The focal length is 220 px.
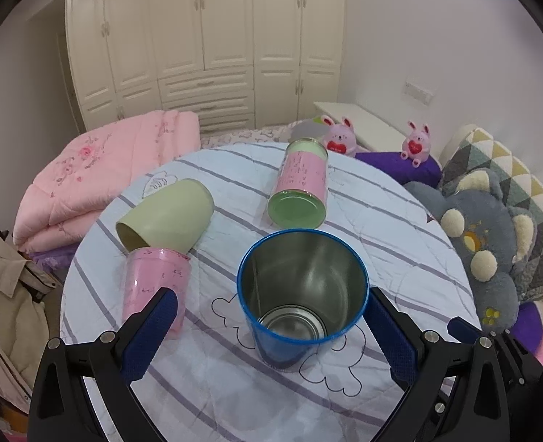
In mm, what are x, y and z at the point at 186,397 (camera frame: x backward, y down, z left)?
(-133, 147, 71)

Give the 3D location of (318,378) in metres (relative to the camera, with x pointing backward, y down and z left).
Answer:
(-0.151, 0.132, -0.041)

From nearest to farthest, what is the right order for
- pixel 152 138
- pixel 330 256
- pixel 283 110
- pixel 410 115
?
pixel 330 256
pixel 152 138
pixel 410 115
pixel 283 110

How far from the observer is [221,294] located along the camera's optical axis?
0.692ft

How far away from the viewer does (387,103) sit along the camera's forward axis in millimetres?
1225

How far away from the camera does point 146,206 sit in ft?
0.66

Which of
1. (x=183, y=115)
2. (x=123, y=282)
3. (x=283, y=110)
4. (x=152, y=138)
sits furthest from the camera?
(x=283, y=110)

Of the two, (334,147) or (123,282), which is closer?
(123,282)

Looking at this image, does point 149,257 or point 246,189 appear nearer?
point 149,257

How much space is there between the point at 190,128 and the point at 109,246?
1075 mm

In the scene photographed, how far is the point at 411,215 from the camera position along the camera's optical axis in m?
0.29

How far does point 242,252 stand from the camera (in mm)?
248

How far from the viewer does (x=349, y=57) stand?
145.0 centimetres

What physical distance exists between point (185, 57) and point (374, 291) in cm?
193.4

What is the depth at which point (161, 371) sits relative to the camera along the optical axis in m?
0.15

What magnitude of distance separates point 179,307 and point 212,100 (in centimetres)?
187.2

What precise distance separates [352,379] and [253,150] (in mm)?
394

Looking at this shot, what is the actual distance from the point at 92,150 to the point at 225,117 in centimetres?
119.7

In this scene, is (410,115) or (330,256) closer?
(330,256)

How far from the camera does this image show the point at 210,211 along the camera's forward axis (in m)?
0.26

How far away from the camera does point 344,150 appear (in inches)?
23.79

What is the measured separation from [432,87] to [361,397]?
136.9cm

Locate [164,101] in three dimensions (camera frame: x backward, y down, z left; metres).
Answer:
(-1.520, -1.004, 0.890)
